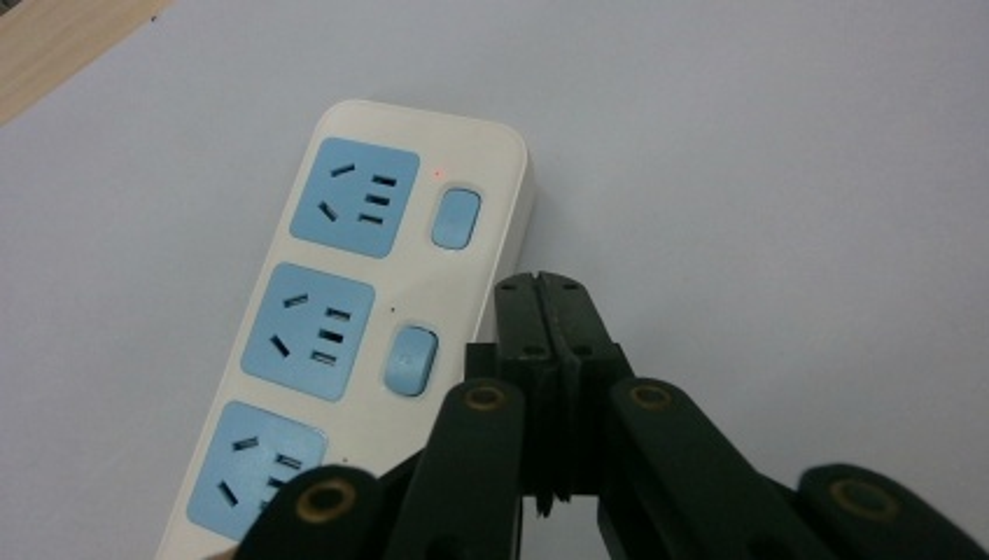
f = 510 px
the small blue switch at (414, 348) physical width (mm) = 12
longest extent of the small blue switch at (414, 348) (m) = 0.017
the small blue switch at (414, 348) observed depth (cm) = 13.6
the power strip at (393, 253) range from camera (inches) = 5.7
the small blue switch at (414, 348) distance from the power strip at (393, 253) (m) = 0.029
